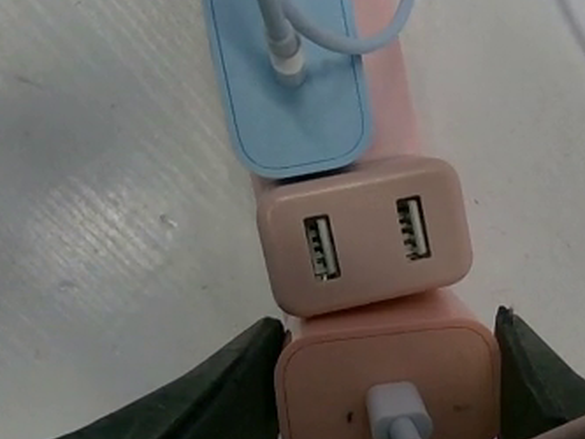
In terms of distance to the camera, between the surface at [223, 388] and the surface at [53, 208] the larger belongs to the surface at [53, 208].
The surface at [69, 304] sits 20.0 centimeters from the camera.
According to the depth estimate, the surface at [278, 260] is 12.6 centimeters from the camera.
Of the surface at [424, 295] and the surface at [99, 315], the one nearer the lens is the surface at [424, 295].
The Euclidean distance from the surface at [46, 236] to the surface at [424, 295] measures 11.2 centimeters.
